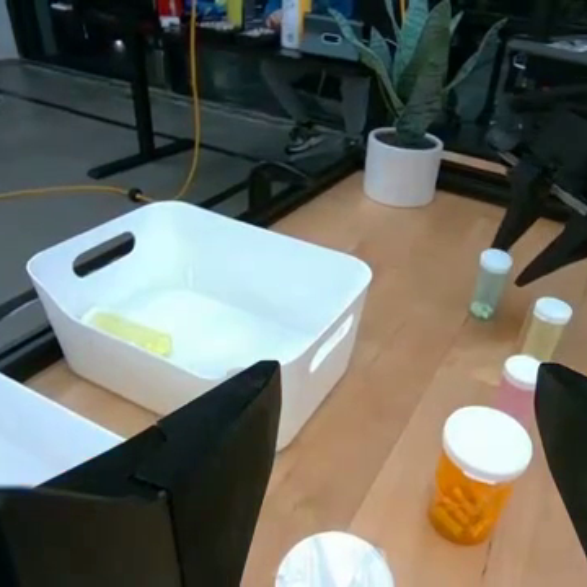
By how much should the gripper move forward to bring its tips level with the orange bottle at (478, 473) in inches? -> Around 4.4 in to go.
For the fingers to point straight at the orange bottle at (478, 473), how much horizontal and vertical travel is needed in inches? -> 1.8 in right and 4.3 in down, roughly.
